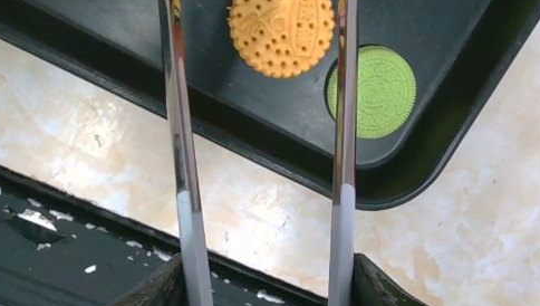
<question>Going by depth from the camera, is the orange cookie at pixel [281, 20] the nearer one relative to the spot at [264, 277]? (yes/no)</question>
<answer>Yes</answer>
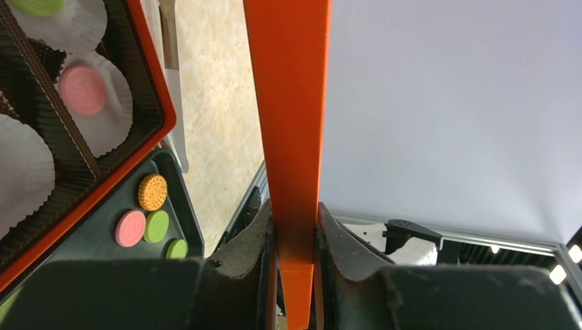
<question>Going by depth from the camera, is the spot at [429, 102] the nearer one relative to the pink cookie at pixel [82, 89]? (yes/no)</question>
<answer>No</answer>
